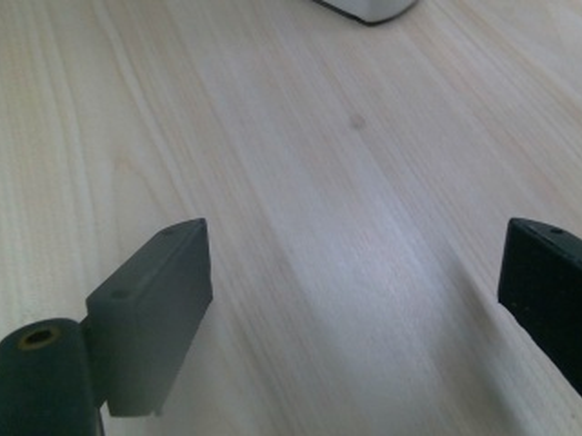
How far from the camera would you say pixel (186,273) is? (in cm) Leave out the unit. 8.3
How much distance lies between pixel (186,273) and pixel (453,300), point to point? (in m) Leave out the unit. 0.075
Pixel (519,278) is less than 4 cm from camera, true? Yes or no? no
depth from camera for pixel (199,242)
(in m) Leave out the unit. 0.091
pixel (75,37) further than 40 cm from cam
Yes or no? no
